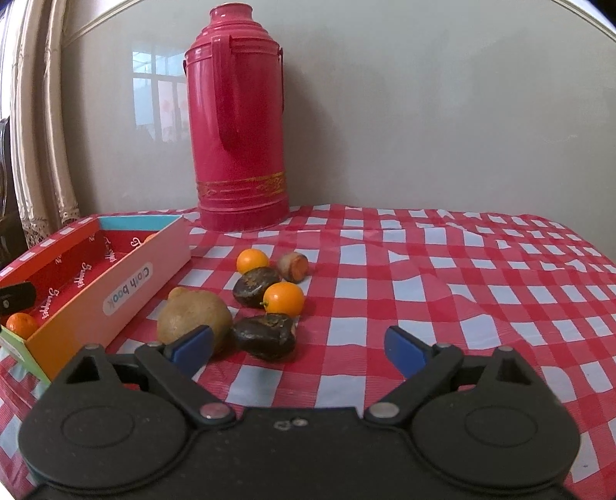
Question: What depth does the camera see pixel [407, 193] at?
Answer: 496mm

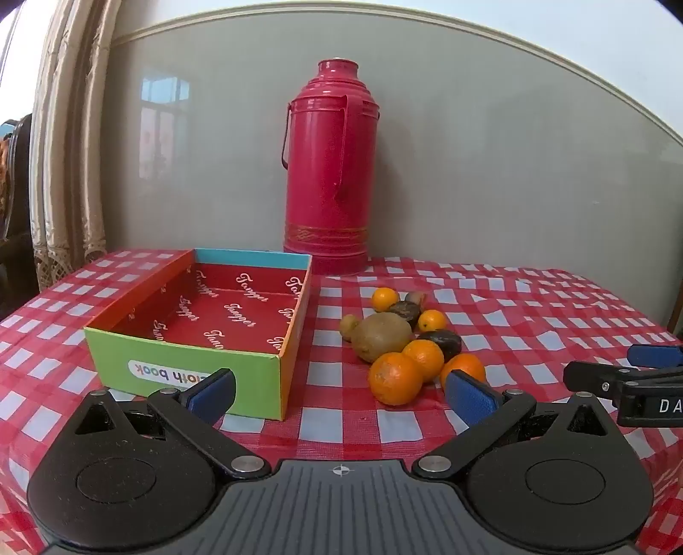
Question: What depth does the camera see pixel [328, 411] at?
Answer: 232mm

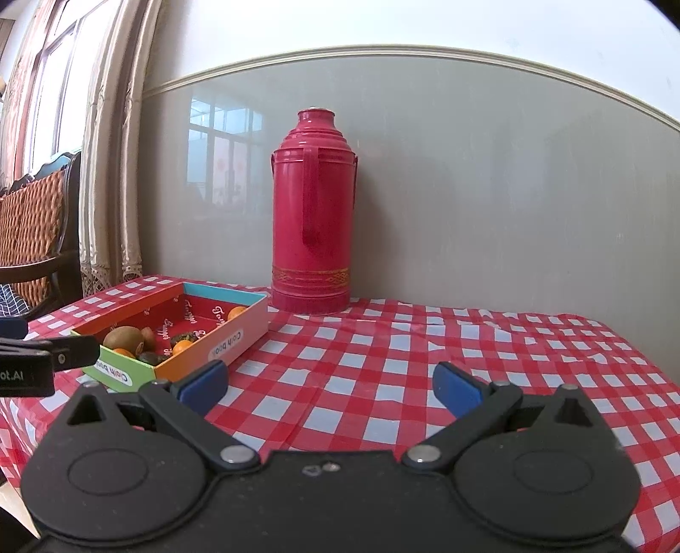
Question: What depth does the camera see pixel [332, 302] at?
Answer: 560mm

